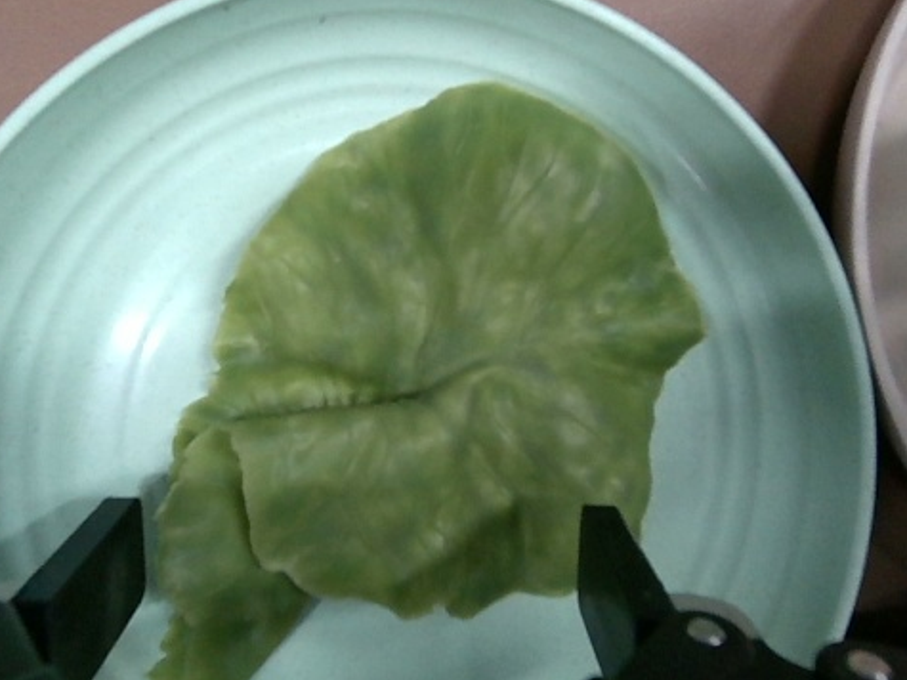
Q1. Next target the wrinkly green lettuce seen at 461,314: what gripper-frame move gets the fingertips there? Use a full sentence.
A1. Relative to the gripper's fingertips, the wrinkly green lettuce seen at 461,314 is positioned 2.1cm to the right, 5.1cm up and 0.2cm back.

